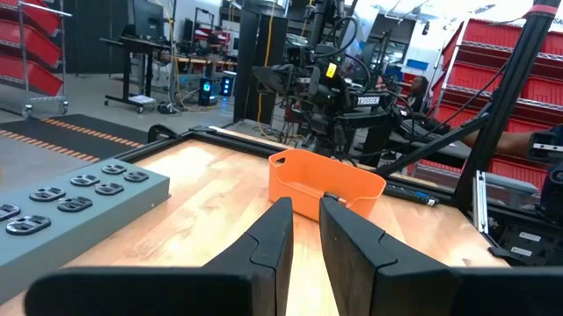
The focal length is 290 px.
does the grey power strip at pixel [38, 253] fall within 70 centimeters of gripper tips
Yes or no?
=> yes
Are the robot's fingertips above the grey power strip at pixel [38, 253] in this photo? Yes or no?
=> yes
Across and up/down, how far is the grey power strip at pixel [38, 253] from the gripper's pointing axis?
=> left by 24.0 centimeters, down by 11.6 centimeters
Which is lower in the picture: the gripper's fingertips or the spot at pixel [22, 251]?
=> the spot at pixel [22, 251]
